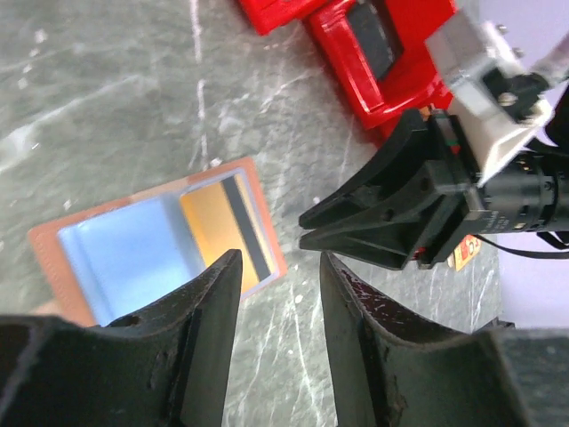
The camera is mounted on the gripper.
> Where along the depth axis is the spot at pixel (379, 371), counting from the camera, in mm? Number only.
54
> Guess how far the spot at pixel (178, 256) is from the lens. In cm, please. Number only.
23.2
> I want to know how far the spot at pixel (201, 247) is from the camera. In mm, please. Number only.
246
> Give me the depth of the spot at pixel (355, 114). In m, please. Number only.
0.386
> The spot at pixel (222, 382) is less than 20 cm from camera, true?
Yes
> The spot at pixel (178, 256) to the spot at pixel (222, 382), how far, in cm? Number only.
14.0
